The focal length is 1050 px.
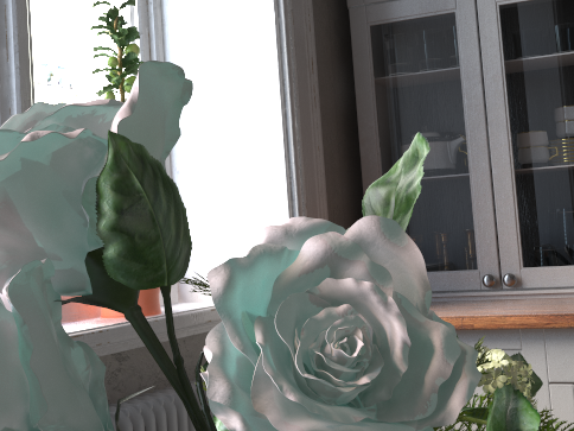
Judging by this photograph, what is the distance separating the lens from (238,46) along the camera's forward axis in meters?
2.98

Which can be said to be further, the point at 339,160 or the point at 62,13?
the point at 62,13

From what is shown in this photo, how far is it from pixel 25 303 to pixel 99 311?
243 cm

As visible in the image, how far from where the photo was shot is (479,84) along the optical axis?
10.3 ft

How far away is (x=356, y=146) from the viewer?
137 inches

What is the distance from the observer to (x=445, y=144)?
321cm

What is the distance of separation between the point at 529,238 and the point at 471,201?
0.20 m

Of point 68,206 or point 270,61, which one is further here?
point 270,61

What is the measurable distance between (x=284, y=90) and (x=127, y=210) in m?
2.66

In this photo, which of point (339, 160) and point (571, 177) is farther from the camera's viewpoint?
point (339, 160)

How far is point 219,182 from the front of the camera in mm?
3008

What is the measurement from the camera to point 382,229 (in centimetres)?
26

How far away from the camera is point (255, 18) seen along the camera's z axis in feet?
9.70

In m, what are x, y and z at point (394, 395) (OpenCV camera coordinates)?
(0.02, 0.04, 0.25)

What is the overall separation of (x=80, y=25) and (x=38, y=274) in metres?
8.96

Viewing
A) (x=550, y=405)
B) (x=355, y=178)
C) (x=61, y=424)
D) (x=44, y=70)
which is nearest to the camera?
(x=61, y=424)

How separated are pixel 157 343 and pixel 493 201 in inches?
114

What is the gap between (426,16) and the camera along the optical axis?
3214 millimetres

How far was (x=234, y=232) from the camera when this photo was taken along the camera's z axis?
2.99m

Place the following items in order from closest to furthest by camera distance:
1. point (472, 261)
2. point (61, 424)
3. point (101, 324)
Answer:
point (61, 424) < point (101, 324) < point (472, 261)

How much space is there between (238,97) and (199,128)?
0.50 feet

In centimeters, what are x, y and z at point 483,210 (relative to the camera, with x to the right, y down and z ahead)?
(58, -2, 315)

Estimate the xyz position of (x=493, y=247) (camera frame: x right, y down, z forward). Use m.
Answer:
(0.60, 0.09, 3.14)
